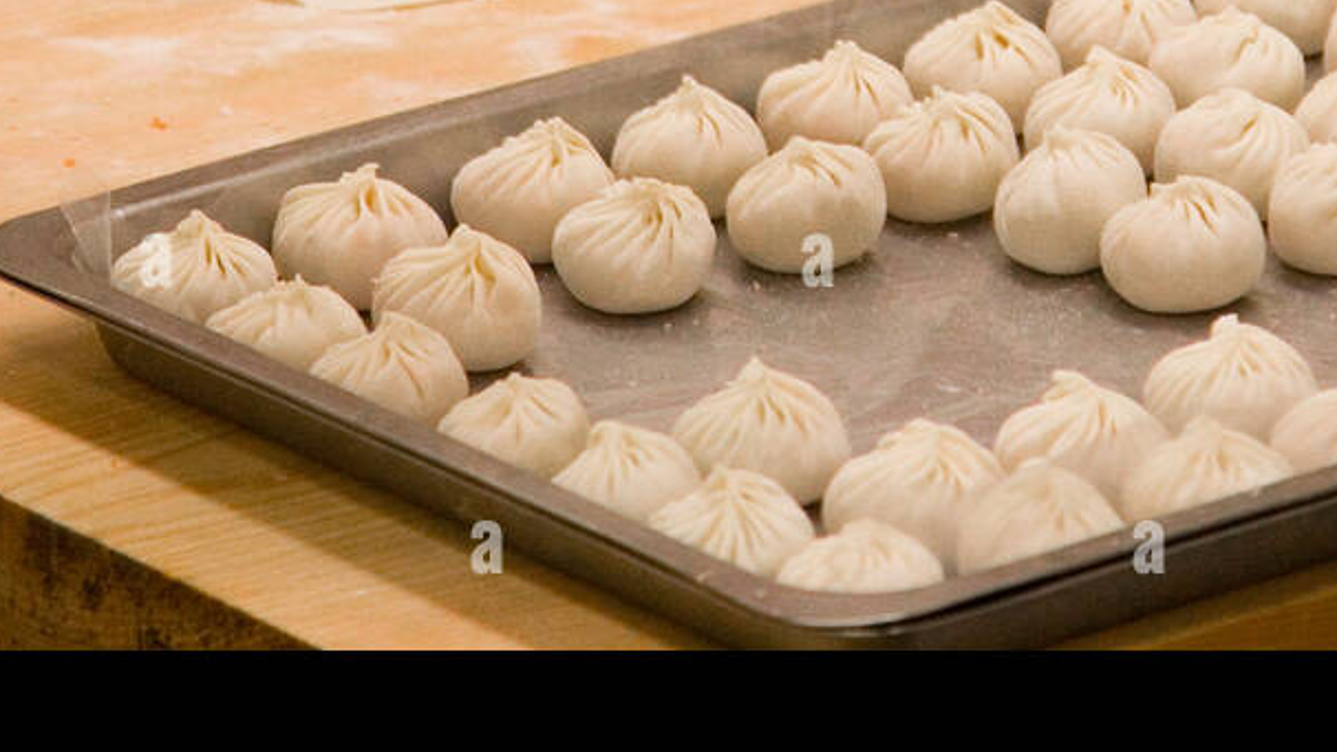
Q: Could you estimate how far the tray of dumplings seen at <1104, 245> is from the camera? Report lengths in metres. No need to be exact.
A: around 1.40 metres
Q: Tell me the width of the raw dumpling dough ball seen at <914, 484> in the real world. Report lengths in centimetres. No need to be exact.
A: around 4 centimetres
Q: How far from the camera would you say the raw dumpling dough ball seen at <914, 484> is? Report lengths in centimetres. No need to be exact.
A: around 128 centimetres
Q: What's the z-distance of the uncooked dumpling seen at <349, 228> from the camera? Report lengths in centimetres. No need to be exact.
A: around 139 centimetres
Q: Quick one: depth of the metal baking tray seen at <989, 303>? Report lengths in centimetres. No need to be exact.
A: around 141 centimetres
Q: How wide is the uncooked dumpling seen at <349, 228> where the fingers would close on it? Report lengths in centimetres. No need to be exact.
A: around 4 centimetres
